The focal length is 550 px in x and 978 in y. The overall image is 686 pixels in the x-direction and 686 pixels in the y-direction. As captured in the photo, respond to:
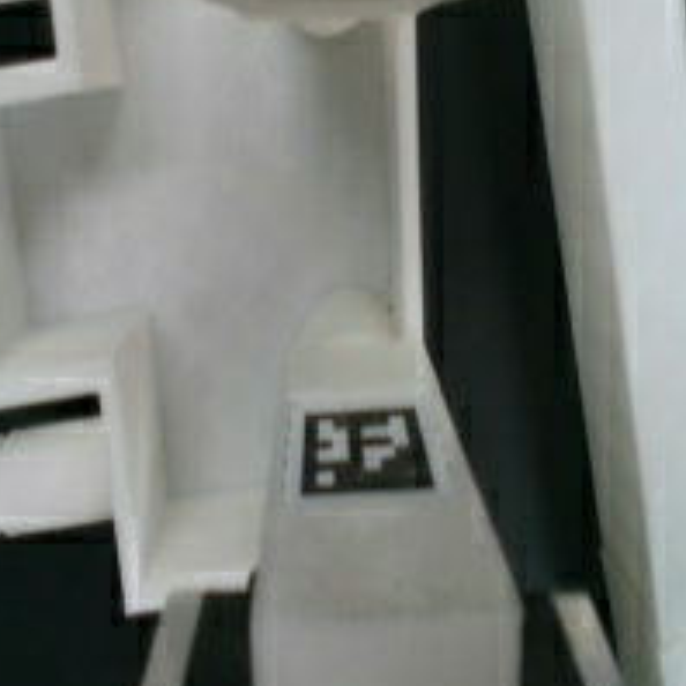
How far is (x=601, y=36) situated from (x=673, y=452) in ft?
0.19

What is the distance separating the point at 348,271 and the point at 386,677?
0.294 ft

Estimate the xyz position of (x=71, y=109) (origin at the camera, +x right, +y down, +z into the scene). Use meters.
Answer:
(-0.067, -0.032, 0.134)

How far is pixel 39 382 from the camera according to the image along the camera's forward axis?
0.12 m

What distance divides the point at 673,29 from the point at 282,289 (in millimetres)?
93

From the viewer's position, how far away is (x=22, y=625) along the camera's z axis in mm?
158

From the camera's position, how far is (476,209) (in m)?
0.14

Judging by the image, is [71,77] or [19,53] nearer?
[71,77]

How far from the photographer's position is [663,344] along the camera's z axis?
0.406 feet

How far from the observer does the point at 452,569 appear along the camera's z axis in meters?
0.06

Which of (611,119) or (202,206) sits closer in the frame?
(611,119)

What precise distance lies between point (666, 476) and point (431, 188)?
2.67 inches

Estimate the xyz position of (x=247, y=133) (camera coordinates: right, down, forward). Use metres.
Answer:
(-0.024, -0.029, 0.136)

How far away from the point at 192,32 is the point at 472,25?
69mm

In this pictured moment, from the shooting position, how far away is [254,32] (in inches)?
5.22

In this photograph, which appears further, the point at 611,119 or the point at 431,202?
the point at 431,202

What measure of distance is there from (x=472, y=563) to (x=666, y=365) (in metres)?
0.09

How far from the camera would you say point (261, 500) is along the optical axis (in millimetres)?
145

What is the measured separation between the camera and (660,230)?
0.12 m

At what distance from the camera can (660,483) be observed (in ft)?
0.42

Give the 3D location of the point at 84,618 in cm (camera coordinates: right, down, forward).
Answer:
(-7.5, 4.5, 15.9)
